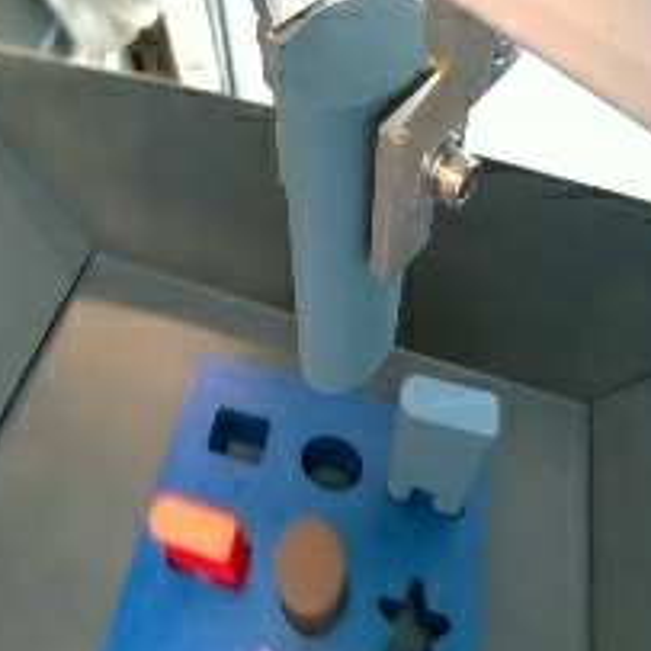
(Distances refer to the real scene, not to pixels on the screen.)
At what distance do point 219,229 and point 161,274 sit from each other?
0.088 m

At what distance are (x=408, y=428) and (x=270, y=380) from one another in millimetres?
145

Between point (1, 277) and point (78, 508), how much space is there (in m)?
0.178

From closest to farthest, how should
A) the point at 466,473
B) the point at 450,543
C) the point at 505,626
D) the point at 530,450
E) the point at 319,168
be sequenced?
1. the point at 319,168
2. the point at 466,473
3. the point at 450,543
4. the point at 505,626
5. the point at 530,450

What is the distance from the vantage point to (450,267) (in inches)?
15.93

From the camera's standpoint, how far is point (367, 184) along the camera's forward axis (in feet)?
0.431

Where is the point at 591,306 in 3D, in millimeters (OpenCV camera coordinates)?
(206, -11, 383)

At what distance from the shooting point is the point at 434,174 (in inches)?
4.45

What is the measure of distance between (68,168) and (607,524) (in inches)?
20.21

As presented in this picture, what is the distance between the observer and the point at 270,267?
457mm

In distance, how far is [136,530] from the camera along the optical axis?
1.306 ft

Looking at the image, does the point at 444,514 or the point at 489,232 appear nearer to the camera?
the point at 444,514

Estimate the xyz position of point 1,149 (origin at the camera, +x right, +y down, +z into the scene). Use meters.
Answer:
(-0.307, -0.126, 0.468)

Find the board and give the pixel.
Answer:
(232, 501)

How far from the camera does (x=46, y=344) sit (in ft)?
1.540

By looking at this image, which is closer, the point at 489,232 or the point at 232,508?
the point at 232,508

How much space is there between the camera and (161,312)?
18.96 inches

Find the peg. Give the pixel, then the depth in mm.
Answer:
[344,197], 132 mm

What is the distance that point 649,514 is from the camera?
360 mm
